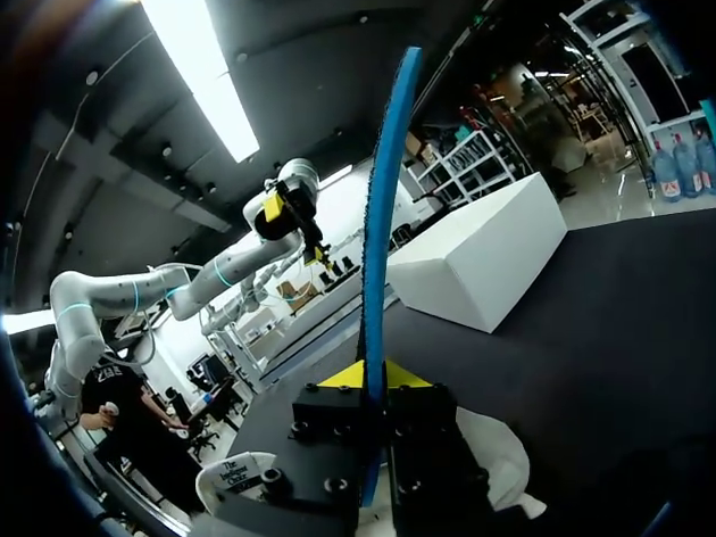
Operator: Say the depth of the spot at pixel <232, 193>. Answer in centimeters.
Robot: Approximately 411 centimetres
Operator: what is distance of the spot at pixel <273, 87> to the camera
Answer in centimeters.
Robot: Approximately 233 centimetres
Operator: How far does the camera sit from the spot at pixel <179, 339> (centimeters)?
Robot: Approximately 421 centimetres
